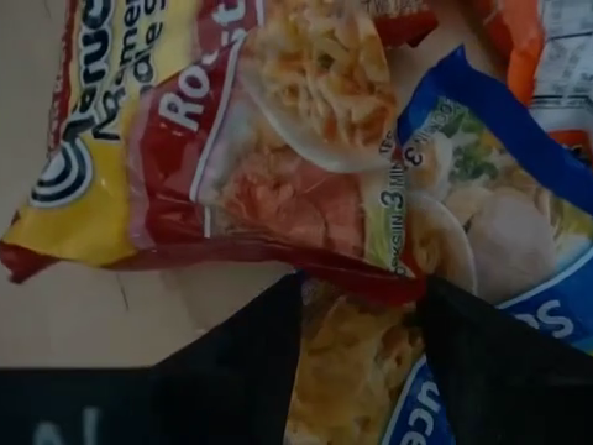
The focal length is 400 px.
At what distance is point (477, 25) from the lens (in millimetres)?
131

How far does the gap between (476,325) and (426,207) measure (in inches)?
1.20

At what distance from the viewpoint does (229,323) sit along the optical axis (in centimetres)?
7.7

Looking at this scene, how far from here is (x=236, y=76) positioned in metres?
0.083

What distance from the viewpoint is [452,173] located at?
94 millimetres

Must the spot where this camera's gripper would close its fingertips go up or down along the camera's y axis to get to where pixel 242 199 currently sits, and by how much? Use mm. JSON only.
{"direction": "up", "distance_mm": 25}

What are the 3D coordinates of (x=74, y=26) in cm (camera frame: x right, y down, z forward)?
(-5.8, -5.1, 11.0)

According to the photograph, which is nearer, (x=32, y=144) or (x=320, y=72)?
(x=320, y=72)

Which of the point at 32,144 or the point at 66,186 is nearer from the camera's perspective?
the point at 66,186

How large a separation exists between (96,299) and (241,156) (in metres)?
0.099

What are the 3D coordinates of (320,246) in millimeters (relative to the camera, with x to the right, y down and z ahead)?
(5, 5, 82)

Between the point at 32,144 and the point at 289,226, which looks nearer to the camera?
the point at 289,226

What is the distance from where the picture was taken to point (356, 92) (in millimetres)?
83

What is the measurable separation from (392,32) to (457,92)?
0.027 meters

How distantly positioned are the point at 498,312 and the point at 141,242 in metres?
0.077

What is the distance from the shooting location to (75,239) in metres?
0.094

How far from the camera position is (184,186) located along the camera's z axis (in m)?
0.087

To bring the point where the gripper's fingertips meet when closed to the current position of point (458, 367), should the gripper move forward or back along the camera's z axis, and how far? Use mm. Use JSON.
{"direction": "back", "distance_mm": 30}

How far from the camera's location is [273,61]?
0.083m

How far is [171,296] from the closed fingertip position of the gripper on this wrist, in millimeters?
75

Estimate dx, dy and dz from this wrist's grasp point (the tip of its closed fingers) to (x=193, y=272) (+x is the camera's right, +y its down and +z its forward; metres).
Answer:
(-0.056, -0.002, 0.037)

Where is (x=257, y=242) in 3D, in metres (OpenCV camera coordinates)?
(-0.008, 0.004, 0.087)

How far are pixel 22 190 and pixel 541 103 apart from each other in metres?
0.179

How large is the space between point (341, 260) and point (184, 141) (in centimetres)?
4.1

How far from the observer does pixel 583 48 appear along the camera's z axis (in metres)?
0.104
